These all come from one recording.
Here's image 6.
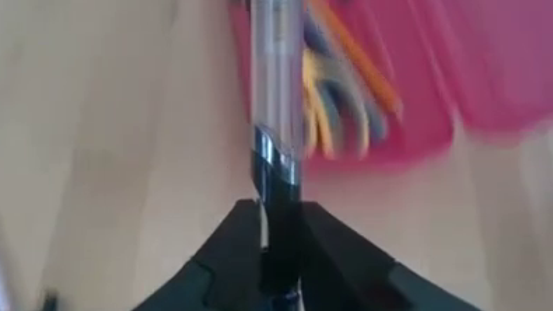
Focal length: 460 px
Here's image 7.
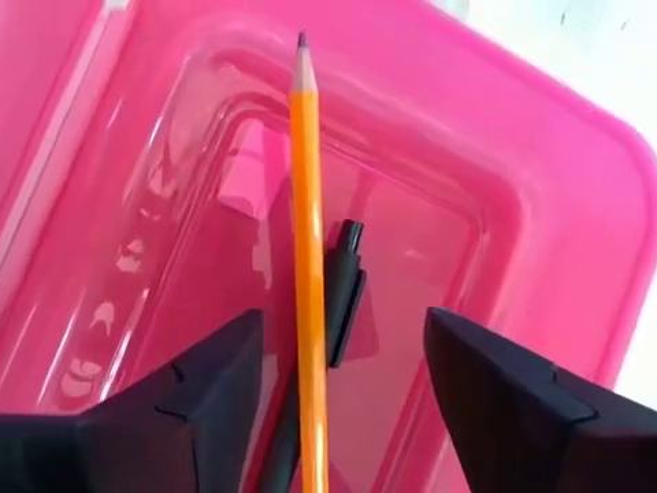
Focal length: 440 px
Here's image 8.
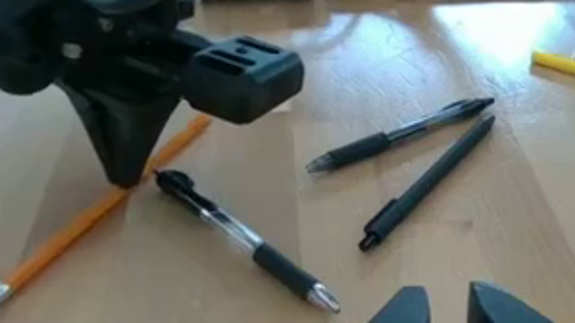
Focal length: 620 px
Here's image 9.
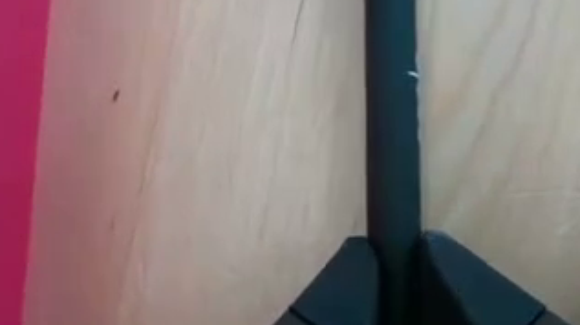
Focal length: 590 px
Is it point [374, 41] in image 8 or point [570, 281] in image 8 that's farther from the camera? point [374, 41] in image 8
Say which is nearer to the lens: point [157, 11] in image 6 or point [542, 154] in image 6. point [157, 11] in image 6
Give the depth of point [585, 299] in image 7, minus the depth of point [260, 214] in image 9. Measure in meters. 0.061
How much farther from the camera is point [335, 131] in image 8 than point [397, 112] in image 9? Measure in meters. 0.298
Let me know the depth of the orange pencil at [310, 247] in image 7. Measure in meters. 0.116
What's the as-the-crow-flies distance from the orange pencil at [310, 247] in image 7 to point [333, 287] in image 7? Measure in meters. 0.017
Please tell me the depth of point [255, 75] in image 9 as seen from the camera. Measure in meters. 0.114
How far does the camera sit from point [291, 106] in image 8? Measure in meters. 0.426
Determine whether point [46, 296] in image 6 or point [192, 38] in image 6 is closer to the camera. point [46, 296] in image 6
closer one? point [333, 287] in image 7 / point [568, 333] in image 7 point [333, 287] in image 7
